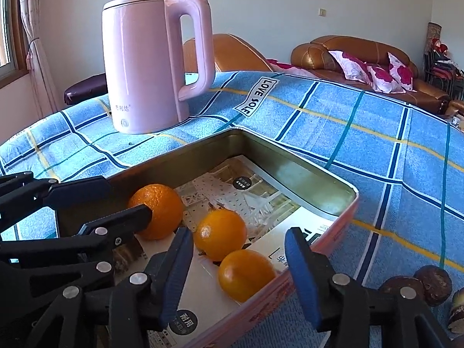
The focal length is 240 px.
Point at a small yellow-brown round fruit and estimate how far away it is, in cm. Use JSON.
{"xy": [220, 233], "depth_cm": 15.5}
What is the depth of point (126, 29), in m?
0.263
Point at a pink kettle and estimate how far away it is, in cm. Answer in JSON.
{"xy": [149, 92], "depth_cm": 31.8}
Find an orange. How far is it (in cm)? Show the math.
Position in the image: (160, 199)
Edge pixels: (146, 185), (168, 234)
Size in pixels = sqrt((168 - 146)^2 + (234 - 185)^2) = 54 px
Physical size: about 4.2 cm
Depth = focal length * physical size / size in pixels = 240 * 4.2 / 54 = 18.7 cm
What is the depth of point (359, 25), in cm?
224.8
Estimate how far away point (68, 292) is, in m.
0.059
